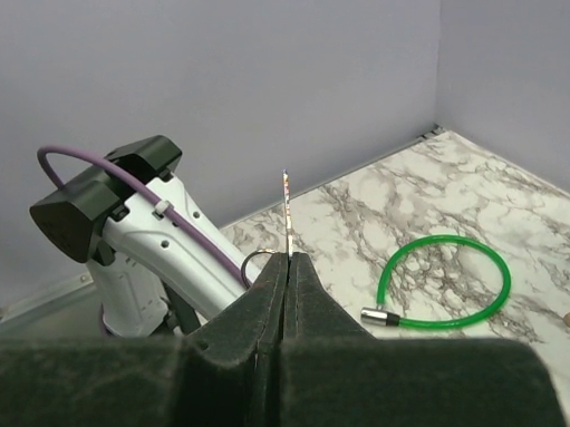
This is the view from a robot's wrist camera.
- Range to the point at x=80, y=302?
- ~81.9 cm
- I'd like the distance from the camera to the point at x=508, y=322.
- ~63.4 cm
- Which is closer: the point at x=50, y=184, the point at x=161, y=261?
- the point at x=161, y=261
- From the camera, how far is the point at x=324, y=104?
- ~90.9 cm
